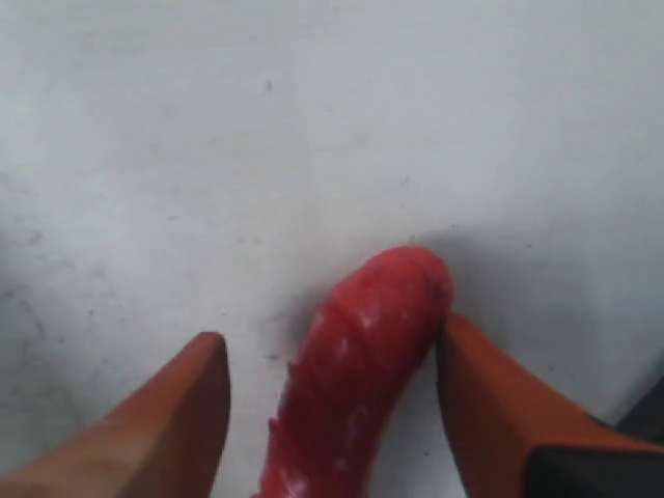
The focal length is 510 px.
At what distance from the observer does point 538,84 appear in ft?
0.413

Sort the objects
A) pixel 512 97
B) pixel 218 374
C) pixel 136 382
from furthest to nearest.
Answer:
pixel 136 382, pixel 512 97, pixel 218 374

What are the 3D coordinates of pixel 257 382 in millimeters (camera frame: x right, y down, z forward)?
(-21, 44, 145)

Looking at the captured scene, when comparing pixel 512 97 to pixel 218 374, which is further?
pixel 512 97

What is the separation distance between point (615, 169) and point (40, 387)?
6.65 inches

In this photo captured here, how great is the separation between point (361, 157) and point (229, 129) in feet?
0.116

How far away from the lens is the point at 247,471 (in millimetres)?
149

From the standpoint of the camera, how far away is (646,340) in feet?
0.440

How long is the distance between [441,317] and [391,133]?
0.048m

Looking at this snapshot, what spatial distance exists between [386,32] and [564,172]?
0.185 feet

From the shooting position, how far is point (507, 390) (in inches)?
3.37

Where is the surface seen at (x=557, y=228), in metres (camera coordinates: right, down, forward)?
(0.058, 0.000, 0.131)

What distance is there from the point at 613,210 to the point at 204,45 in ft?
0.365

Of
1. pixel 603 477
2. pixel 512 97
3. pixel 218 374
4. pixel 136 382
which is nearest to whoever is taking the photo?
pixel 603 477

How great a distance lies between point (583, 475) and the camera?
6.2 centimetres

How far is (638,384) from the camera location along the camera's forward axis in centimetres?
13.6

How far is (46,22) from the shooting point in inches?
5.29

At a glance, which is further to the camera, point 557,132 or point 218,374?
point 557,132

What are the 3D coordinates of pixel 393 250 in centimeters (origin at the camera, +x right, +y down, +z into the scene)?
(1.5, 0.6, 12.1)

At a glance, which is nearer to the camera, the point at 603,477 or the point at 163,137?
the point at 603,477

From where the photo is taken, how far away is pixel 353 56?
12.9 centimetres

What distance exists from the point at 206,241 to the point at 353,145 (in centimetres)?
4.8

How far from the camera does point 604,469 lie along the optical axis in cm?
6.3
